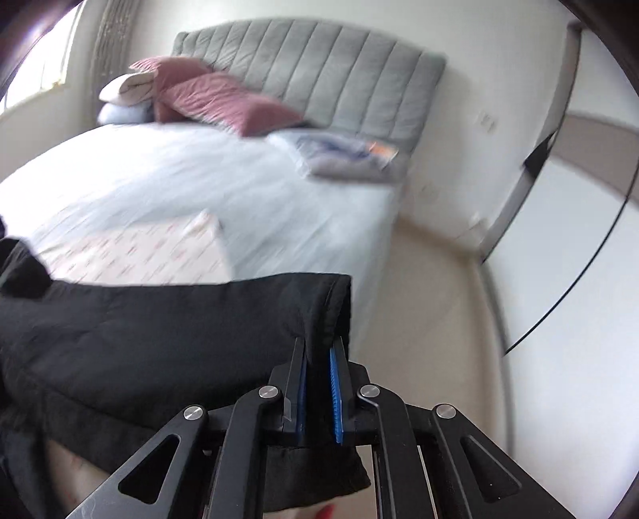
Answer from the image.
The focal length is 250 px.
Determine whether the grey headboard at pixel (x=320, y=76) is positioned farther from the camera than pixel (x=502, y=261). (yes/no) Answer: No.
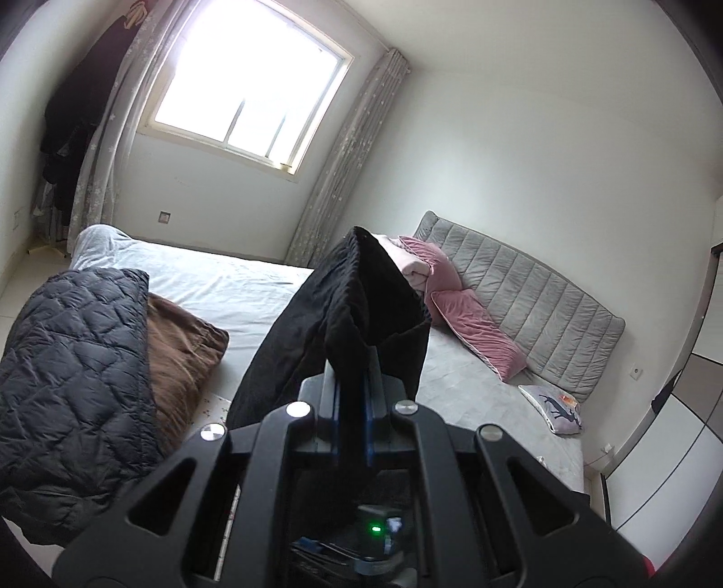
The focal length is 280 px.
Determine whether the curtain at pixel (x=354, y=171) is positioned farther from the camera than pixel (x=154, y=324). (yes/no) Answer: Yes.
